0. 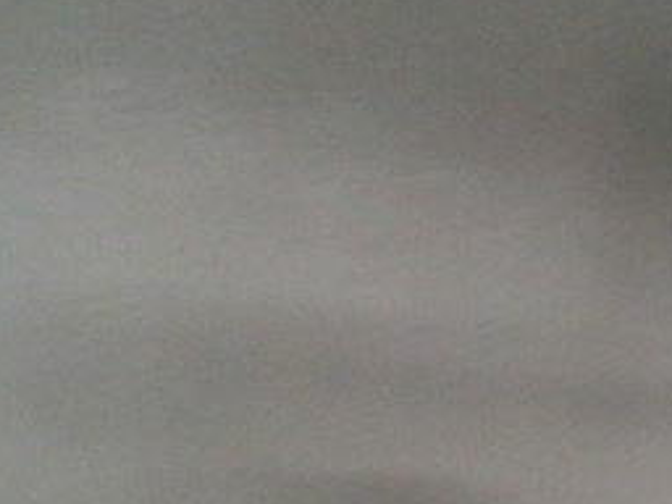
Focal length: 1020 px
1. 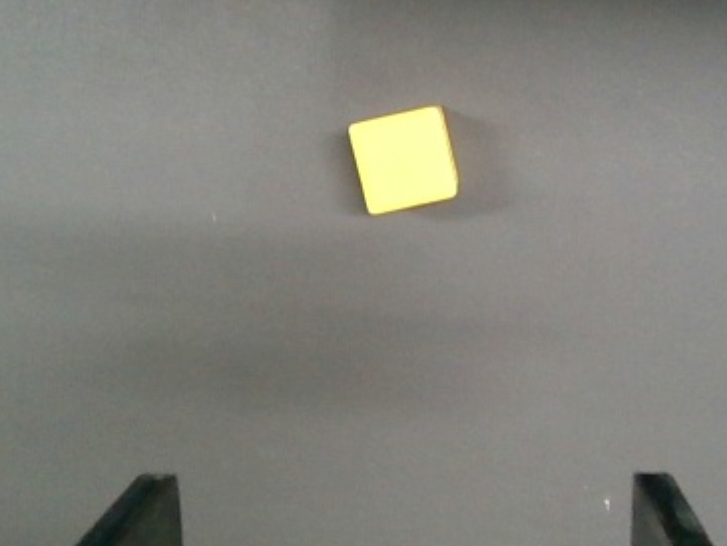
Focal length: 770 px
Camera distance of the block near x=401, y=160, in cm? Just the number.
41.2

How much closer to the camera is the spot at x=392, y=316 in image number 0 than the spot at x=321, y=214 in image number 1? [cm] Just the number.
22.0

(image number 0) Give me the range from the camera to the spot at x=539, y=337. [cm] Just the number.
24.6

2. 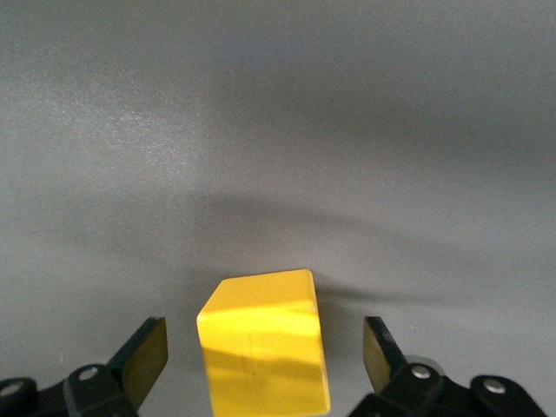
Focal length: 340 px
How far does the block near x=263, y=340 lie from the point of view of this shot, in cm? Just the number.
12.9

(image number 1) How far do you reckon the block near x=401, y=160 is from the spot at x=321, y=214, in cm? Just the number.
8.2

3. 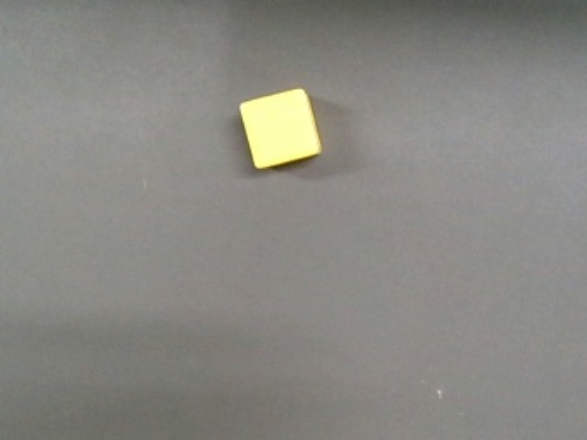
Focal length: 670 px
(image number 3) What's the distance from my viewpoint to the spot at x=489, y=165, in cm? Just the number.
54.7

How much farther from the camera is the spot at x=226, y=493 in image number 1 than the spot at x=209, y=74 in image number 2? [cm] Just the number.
35.4

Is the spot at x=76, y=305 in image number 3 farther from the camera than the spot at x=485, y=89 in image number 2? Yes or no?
yes

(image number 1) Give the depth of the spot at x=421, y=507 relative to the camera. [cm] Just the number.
51.2

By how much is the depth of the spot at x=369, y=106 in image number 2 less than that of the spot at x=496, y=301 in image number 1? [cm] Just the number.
30.3

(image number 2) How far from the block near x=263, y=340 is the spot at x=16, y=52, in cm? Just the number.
19.1

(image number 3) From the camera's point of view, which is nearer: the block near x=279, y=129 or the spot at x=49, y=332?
block near x=279, y=129

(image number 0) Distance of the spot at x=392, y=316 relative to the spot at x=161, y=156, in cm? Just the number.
7.1

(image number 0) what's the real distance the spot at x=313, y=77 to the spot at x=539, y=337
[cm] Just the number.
8.5

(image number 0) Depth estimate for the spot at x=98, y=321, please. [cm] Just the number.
27.7

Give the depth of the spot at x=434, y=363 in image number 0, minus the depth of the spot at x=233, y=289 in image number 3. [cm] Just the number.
-32.1

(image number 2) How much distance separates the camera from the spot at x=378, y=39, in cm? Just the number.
16.8

